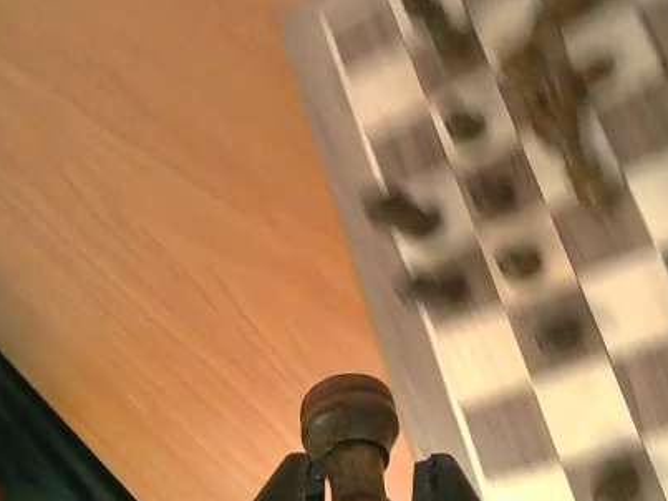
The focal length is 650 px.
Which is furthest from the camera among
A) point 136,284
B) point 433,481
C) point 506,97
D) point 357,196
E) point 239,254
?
point 136,284

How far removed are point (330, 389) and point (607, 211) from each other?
17.1cm

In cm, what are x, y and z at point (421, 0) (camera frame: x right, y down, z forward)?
(3.7, -10.3, 26.8)

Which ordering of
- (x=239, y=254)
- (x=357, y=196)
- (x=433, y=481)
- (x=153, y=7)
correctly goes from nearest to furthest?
(x=433, y=481)
(x=357, y=196)
(x=239, y=254)
(x=153, y=7)

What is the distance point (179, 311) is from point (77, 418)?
0.093 m

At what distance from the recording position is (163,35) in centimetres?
38.5

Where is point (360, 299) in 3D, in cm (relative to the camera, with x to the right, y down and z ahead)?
(1.3, 2.3, 30.6)

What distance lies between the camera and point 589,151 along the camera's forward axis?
244mm

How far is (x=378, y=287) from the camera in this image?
276 mm

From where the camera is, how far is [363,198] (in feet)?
0.935

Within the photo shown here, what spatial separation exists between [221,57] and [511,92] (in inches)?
6.85

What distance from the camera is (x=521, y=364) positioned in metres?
0.245

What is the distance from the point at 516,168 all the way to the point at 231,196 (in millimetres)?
156

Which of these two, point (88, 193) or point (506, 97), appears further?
point (88, 193)

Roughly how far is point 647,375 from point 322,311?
148 mm

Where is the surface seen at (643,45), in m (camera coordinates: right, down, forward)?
(0.117, -0.078, 0.240)

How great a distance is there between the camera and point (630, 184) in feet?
0.774

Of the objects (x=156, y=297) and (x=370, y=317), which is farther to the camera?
(x=156, y=297)

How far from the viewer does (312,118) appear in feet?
0.992

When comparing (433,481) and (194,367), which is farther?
(194,367)

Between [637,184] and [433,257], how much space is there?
83 millimetres

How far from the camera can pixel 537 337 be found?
0.244 m

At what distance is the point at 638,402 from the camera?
22.5cm
